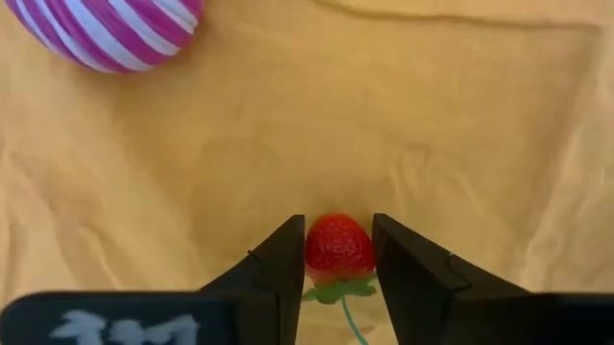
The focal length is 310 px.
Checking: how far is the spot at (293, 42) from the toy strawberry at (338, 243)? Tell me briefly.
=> About 0.068 meters apart.
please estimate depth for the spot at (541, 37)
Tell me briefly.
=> Approximately 0.095 meters.
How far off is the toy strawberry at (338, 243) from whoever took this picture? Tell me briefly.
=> 0.102 meters from the camera.
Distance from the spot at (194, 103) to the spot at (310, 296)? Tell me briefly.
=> About 0.079 meters apart.
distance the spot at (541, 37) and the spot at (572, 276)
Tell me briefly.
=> Looks like 0.080 meters.
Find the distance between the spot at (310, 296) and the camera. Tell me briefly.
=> Its depth is about 0.110 meters.
